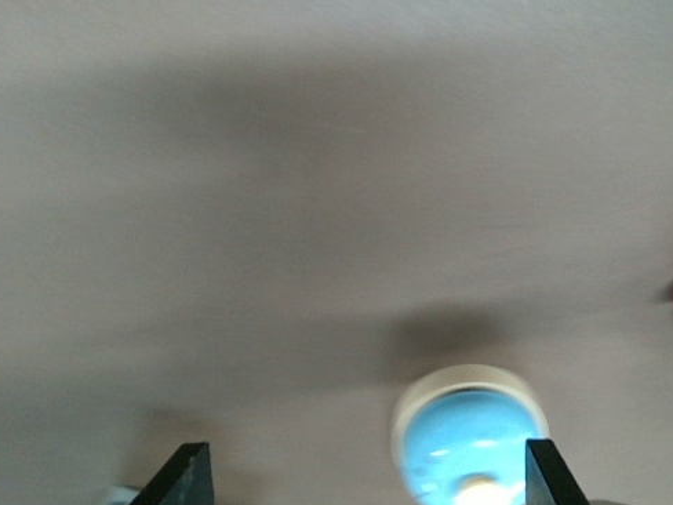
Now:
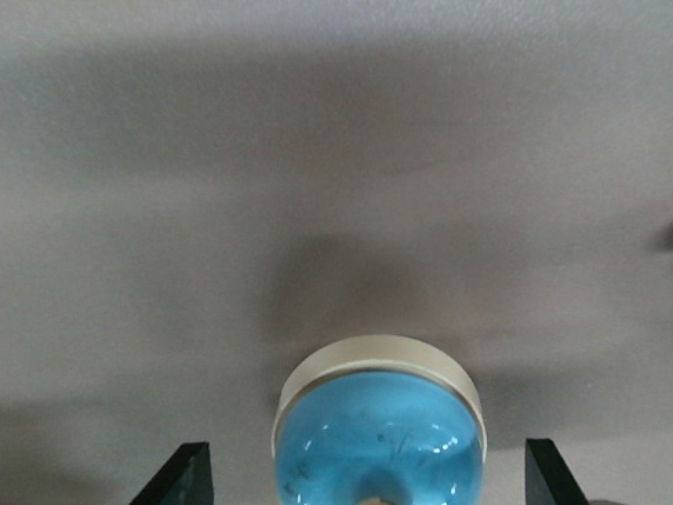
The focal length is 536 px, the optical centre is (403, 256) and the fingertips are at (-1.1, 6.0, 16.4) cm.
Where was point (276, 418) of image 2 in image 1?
[401, 424]
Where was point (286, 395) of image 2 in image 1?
[407, 407]
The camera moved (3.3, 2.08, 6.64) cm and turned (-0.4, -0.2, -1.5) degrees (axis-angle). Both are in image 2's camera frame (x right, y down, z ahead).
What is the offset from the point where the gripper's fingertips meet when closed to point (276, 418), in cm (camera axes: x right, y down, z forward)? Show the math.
Same point in image 1: (401, 424)
Lens distortion: small
With the camera's turn undone = (401, 424) rotated by (0.4, 0.2, 1.5) degrees = (399, 420)
Disparity in x = 399 - 276 = 123 px
Pixels from centre = 399 - 403 = -4 px
Depth = (focal length * move right - pixels from centre * move ahead) / disparity = (536 * 3.3 - (-4) * 6.64) / 123 = (1768.8 - (-26.56)) / 123 = 1795.36 / 123 = 14.6 cm
Right of the camera = (x - centre x) * depth / focal length = (276 - 403) * 14.6 / 536 = -3.5 cm
Down from the camera = (y - centre y) * depth / focal length = (418 - 256) * 14.6 / 536 = 4.4 cm
From the fingertips = (right, down, depth) - fingertips = (-3.5, 4.4, 14.6) - (-1.1, 6.0, 16.4) = (-2.4, -1.6, -1.8) cm
Between the fingers? maybe
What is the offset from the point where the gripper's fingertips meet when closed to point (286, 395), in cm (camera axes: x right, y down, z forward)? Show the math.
Same point in image 1: (407, 407)
Lens distortion: small
With the camera's turn undone = (407, 407) rotated by (0.4, 0.2, 1.5) degrees = (405, 403)
Disparity in x = 405 - 286 = 119 px
Pixels from centre = 405 - 403 = 2 px
Depth = (focal length * move right - pixels from centre * move ahead) / disparity = (536 * 3.3 - 2 * 6.64) / 119 = (1768.8 - 13.28) / 119 = 1755.52 / 119 = 14.8 cm
Right of the camera = (x - centre x) * depth / focal length = (286 - 403) * 14.8 / 536 = -3.2 cm
Down from the camera = (y - centre y) * depth / focal length = (395 - 256) * 14.8 / 536 = 3.8 cm
From the fingertips = (right, down, depth) - fingertips = (-3.2, 3.8, 14.8) - (-1.1, 6.0, 16.4) = (-2.1, -2.2, -1.6) cm
Between the fingers? no
